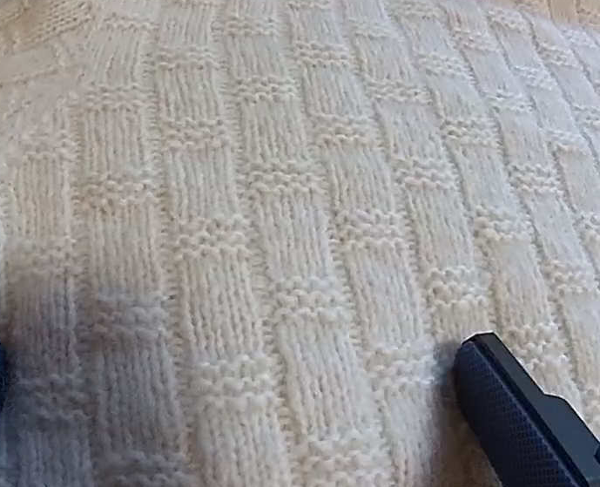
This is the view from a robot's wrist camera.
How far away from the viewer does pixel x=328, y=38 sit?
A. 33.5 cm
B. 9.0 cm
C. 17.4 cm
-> C
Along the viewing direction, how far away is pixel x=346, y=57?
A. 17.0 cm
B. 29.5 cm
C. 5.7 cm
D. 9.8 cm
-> A
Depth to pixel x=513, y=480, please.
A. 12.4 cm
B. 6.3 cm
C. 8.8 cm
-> C
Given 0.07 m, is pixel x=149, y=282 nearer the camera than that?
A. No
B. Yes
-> A
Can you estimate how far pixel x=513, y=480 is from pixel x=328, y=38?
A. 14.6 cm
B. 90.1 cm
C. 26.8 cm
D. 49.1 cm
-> A
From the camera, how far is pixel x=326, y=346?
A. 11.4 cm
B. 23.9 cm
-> A
